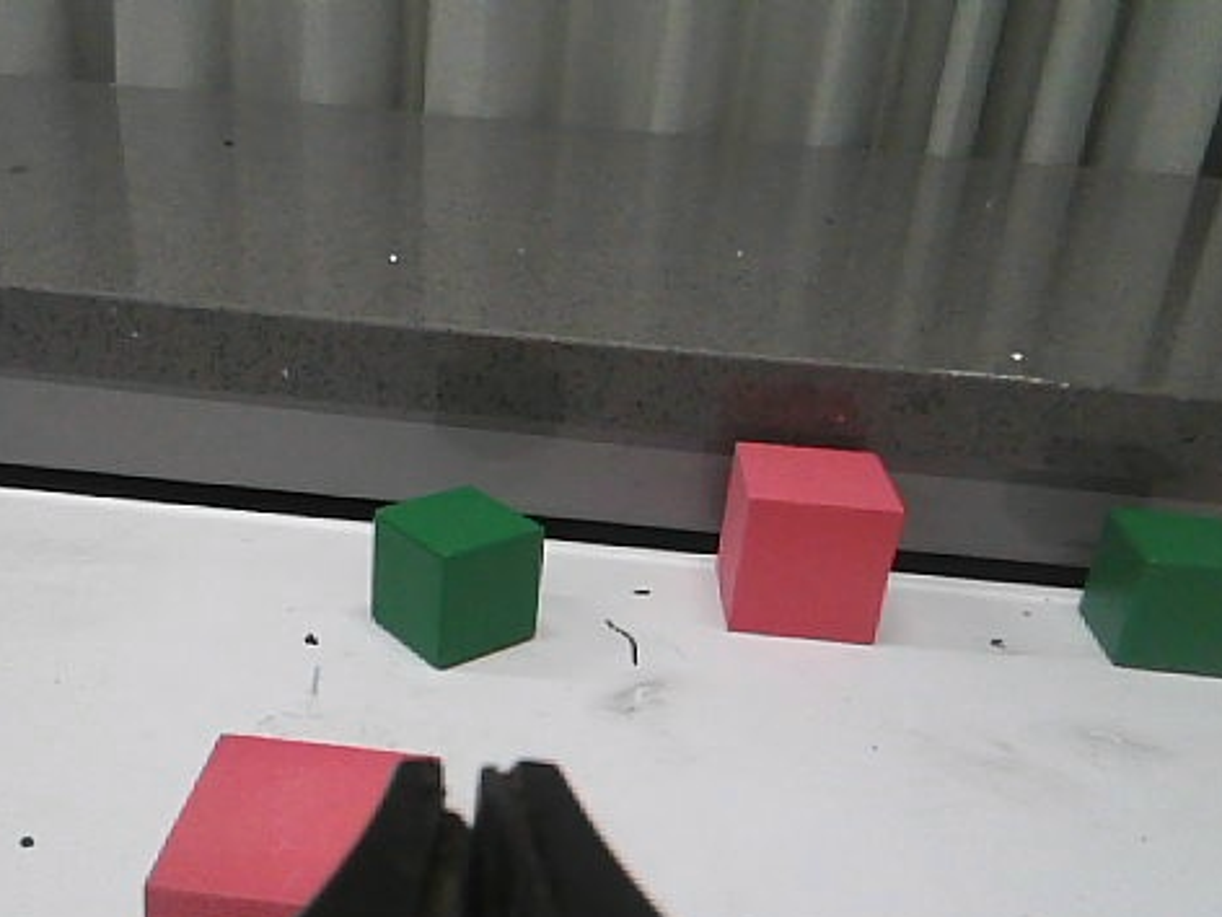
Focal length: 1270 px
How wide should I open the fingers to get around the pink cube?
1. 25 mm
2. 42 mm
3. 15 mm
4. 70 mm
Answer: 4
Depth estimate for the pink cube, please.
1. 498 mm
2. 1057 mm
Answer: 1
